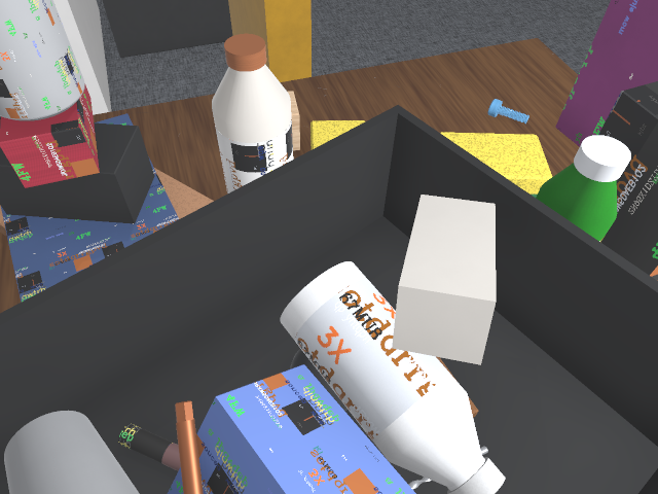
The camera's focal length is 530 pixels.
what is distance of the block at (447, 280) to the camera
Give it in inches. 11
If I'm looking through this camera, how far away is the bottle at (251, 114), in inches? 16
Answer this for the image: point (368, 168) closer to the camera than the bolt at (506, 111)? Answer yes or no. yes
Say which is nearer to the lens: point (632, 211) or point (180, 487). point (180, 487)
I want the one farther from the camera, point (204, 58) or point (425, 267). point (204, 58)
